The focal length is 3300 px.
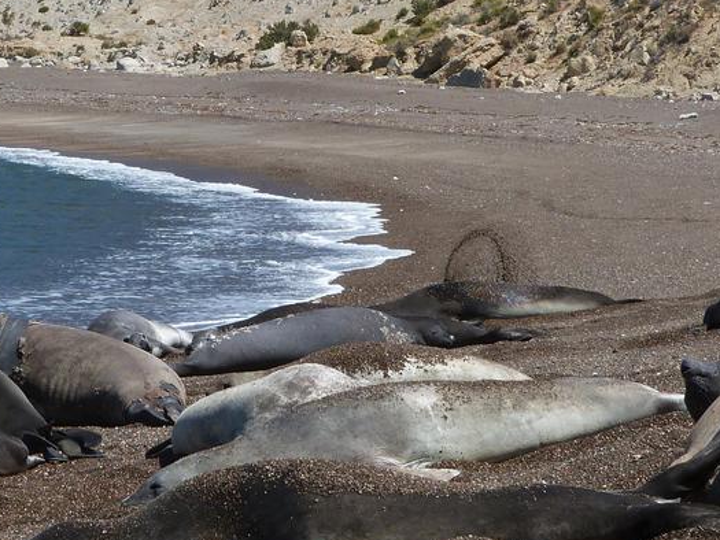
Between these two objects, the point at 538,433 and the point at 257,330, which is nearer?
the point at 538,433

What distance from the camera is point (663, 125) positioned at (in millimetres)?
43445

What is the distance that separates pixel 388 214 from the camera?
3324cm

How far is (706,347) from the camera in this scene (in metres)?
16.3

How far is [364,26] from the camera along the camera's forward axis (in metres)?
66.2

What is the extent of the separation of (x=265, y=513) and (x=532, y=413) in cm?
240

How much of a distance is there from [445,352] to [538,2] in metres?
46.9

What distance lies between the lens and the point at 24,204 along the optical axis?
35.8 meters

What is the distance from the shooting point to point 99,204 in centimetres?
3545

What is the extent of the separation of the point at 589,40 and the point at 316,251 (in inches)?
1113

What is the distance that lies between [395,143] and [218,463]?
3264cm

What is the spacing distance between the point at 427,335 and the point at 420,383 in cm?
595

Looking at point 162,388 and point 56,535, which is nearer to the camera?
point 56,535

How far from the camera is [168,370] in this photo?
1728 cm

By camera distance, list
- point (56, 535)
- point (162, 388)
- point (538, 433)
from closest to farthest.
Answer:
point (56, 535)
point (538, 433)
point (162, 388)

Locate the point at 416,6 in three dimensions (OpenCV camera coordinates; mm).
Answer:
(1118, -5248, 65642)

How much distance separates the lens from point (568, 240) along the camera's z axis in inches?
1076

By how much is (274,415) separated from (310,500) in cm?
215

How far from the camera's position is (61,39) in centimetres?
7290

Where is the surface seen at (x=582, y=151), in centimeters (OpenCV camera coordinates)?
(269, -144, 4006)

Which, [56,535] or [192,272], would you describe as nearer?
[56,535]

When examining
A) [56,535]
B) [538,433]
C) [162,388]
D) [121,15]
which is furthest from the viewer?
[121,15]

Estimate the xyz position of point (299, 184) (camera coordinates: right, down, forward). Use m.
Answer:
(-0.70, -1.00, 38.52)
